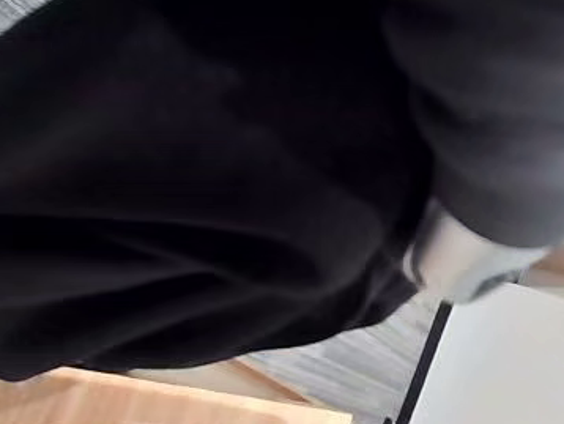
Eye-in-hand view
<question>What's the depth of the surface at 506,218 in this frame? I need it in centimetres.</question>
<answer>7.4 centimetres</answer>
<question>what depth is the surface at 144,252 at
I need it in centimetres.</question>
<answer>9.3 centimetres</answer>
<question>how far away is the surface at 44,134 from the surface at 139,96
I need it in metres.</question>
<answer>0.018 metres</answer>
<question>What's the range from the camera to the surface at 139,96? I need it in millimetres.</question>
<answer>77 millimetres</answer>
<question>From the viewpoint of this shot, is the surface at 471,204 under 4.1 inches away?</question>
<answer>Yep</answer>
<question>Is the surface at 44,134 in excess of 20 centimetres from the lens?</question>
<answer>Nope</answer>
